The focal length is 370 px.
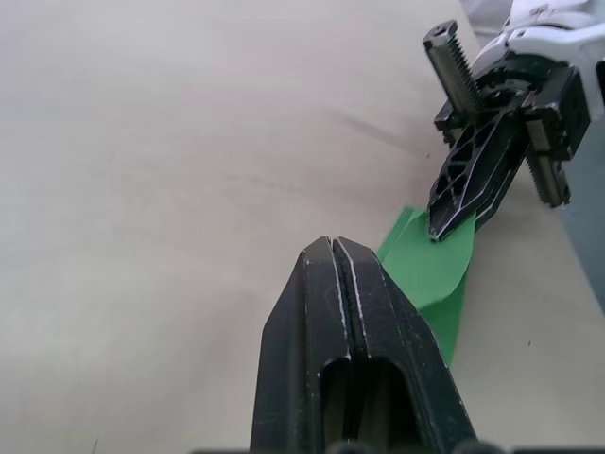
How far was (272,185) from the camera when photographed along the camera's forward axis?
0.188 m

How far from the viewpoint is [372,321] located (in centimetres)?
6.3

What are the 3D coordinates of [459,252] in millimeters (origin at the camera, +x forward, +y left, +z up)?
(168, -71, -12)

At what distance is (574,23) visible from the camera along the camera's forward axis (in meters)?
0.186

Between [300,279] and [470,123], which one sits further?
[470,123]

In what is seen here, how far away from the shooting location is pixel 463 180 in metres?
0.174

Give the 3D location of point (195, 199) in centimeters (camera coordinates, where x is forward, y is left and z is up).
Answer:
(16.9, 4.9, 1.2)

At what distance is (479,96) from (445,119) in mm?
20

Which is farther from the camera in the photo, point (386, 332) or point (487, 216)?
point (487, 216)

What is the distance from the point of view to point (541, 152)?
0.184 m

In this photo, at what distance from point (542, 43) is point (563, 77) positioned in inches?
1.01

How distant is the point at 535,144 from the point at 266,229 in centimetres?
13.9

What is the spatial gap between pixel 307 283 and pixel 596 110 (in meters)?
0.196

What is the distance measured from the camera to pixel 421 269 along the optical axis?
15.5 centimetres

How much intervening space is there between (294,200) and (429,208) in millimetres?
67

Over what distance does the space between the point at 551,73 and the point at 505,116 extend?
0.106 ft

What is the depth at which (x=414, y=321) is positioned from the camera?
6.5cm

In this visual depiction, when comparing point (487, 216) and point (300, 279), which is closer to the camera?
point (300, 279)

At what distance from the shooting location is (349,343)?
2.36 inches

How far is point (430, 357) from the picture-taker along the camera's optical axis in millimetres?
60

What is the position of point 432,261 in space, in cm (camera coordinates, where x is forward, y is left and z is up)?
(16.1, -5.6, -1.5)
